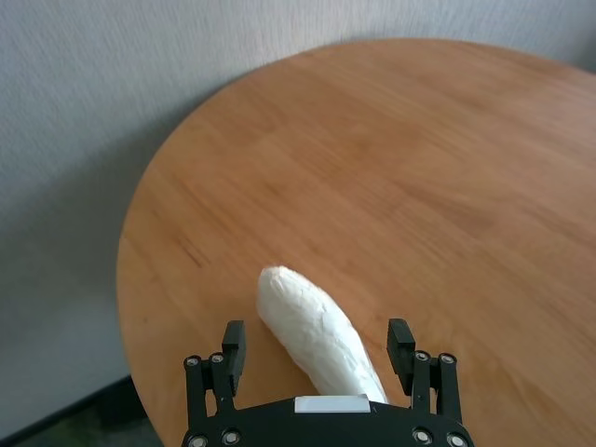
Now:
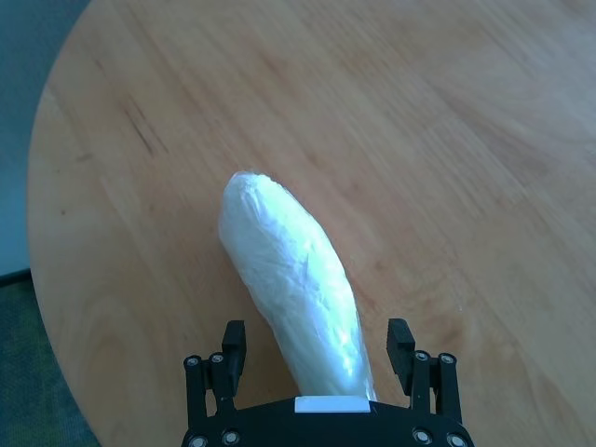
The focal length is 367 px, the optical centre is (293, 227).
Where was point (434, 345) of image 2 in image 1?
hidden
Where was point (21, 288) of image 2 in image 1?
[70, 423]
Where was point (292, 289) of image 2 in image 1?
[315, 338]
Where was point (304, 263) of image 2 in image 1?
[320, 319]
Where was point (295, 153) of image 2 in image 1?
[302, 248]
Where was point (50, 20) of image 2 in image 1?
[107, 187]
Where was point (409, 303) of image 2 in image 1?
hidden
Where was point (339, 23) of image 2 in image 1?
[316, 152]
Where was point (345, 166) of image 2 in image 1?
[339, 250]
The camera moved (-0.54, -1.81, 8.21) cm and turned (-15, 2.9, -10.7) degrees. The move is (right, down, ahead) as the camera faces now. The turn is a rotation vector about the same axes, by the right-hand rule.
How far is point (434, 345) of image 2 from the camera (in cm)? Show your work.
Same point in image 1: hidden, so can't triangulate
Estimated depth ≈ 20.0 cm
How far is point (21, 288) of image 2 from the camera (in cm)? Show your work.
Same point in image 1: (70, 423)
Lens distortion: small
With the camera's turn undone = (70, 423) rotated by (15, -2.9, 10.7) degrees = (41, 275)
Parallax in x = 41 − 21 = 20 px
Pixels from centre = 41 − 293 = -252 px
Depth = (focal length × move right − pixels from centre × move ahead) ÷ parallax = (367 × (-0.54) − (-252) × 8.21) ÷ 20 = (-198.18 − (-2068.92)) ÷ 20 = 1870.74 ÷ 20 = 93.5 cm
